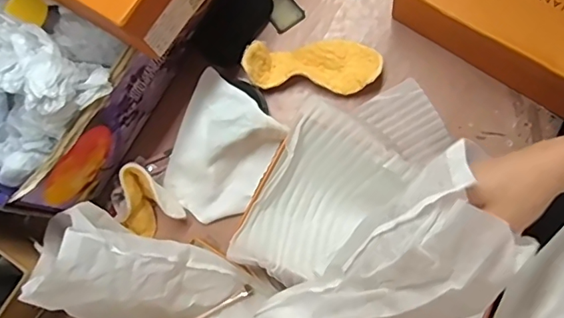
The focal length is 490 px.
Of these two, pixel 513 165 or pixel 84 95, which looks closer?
pixel 513 165

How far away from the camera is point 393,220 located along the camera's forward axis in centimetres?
34.6

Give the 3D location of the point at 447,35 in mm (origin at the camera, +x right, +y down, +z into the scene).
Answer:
(218, -162, 604)

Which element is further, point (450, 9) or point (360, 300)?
point (450, 9)

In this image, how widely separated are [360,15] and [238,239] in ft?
1.164

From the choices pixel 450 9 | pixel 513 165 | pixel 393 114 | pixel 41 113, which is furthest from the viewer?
pixel 393 114

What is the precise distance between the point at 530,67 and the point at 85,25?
1.677ft

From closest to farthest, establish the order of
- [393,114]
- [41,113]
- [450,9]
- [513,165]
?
1. [513,165]
2. [41,113]
3. [450,9]
4. [393,114]

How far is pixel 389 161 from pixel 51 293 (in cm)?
35.0

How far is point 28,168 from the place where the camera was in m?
0.552

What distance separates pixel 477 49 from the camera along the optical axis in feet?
1.915

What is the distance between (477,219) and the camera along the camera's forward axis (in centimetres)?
30.8

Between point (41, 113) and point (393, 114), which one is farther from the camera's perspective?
point (393, 114)

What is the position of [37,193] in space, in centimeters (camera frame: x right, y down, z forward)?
(-24.3, 3.3, 55.2)

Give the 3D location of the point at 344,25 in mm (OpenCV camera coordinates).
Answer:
(92, -191, 680)

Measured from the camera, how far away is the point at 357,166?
0.552 m

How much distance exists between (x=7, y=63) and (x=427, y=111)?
47.1 cm

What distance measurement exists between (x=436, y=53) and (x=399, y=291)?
428 mm

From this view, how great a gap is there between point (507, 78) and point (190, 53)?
16.94 inches

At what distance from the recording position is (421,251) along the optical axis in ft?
1.053

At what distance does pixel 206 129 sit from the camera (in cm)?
62.4

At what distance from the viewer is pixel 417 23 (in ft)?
2.077

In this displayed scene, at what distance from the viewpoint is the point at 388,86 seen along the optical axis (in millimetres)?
661
